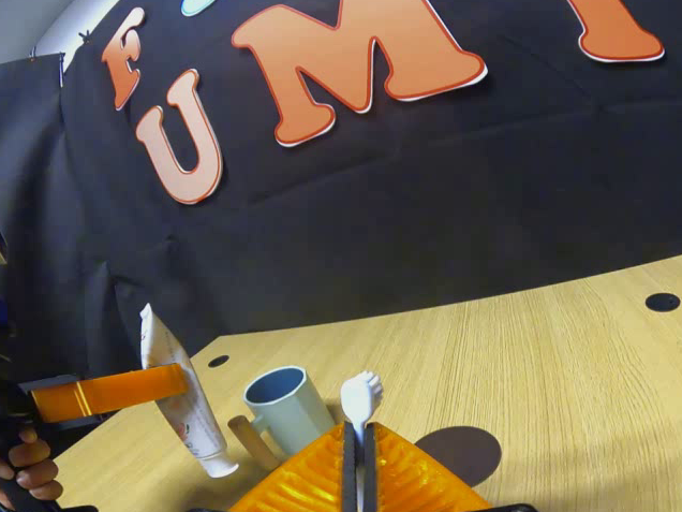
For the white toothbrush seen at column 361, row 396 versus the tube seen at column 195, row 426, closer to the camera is the white toothbrush.
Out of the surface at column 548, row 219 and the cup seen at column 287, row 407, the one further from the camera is the surface at column 548, row 219.
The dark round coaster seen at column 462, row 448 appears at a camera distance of 236 mm.
